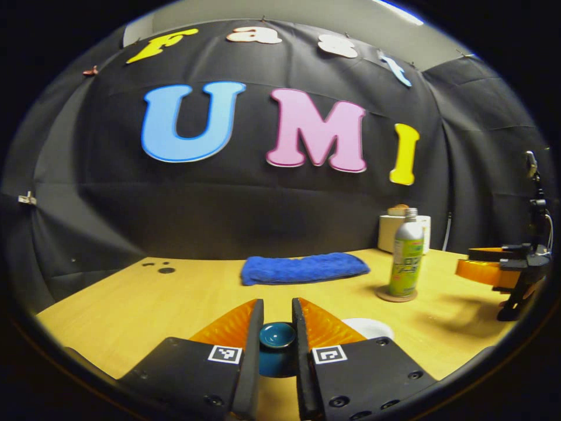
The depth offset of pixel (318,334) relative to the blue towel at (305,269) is -39 cm.
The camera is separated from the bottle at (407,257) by 27 cm.
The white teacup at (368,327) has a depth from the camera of 16 cm.
